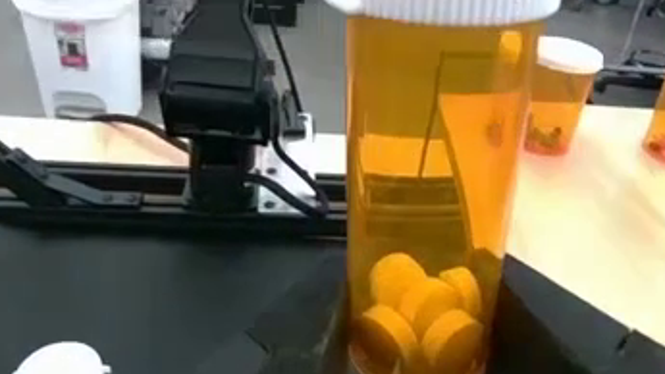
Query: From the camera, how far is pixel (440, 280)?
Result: 8.5 cm
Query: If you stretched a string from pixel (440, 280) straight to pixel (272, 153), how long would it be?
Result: 50.7 cm
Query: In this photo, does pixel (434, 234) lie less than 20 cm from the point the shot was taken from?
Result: yes
